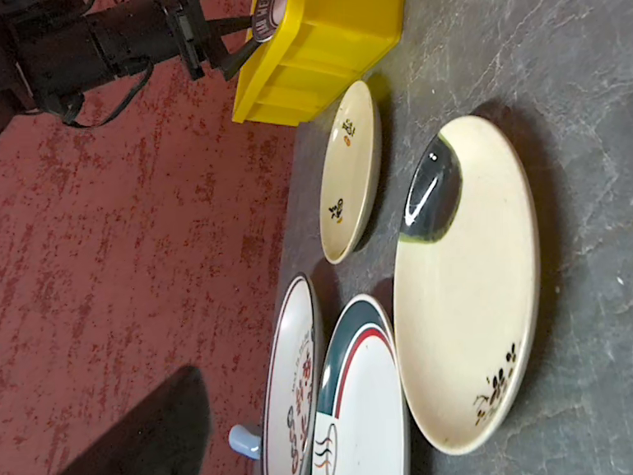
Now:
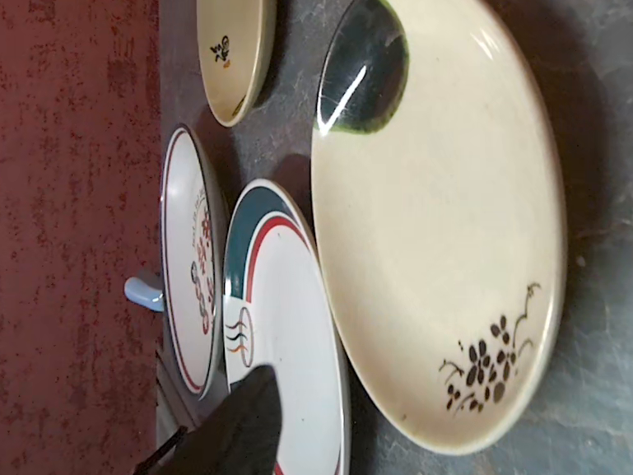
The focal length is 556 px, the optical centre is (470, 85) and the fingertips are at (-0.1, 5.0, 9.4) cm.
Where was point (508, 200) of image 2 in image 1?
[516, 260]
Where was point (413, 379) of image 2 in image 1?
[456, 417]
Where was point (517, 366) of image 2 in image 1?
[517, 367]
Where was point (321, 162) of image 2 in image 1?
[402, 269]
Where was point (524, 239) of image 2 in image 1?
[523, 285]
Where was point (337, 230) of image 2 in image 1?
[411, 319]
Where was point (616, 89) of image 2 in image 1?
[571, 172]
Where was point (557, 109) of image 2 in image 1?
[539, 193]
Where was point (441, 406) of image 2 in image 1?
[472, 425]
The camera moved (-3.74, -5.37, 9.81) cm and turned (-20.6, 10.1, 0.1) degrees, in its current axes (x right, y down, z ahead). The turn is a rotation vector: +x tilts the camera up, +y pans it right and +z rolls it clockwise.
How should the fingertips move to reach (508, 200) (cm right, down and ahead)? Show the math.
Match in image 1: (516, 260)
Lens distortion: small
Without the rotation = (516, 260) rotated by (20.6, -10.1, -0.1) degrees = (417, 54)
Shift in y = 54 - 200 = -146 px
Pixels from centre = 54 - 85 = -31 px
Depth = (focal length * move down - pixels from centre * move ahead) / shift = (556 * (-5.37) - (-31) * 9.81) / (-146) = (-2985.72 - (-304.11)) / (-146) = -2681.61 / (-146) = 18.4 cm
Right of the camera ~ 1.2 cm
Down from the camera ~ 3.6 cm
Offset = (right, down, depth) - fingertips = (1.2, 3.6, 18.4) - (-0.1, 5.0, 9.4) = (1.3, -1.4, 9.0) cm
Between the fingers? no
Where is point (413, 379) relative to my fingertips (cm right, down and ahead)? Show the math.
Match in image 1: (456, 417)
Lens distortion: small
Without the rotation = (456, 417) rotated by (20.6, -10.1, -0.1) degrees = (364, 189)
Shift in y = 189 - 379 = -190 px
Pixels from centre = 189 - 85 = 104 px
Depth = (focal length * move down - pixels from centre * move ahead) / shift = (556 * (-5.37) - 104 * 9.81) / (-190) = (-2985.72 - 1020.24) / (-190) = -4005.96 / (-190) = 21.1 cm
Right of the camera ~ -2.2 cm
Down from the camera ~ 10.5 cm
Offset = (right, down, depth) - fingertips = (-2.2, 10.5, 21.1) - (-0.1, 5.0, 9.4) = (-2.1, 5.5, 11.7) cm
Between the fingers? no
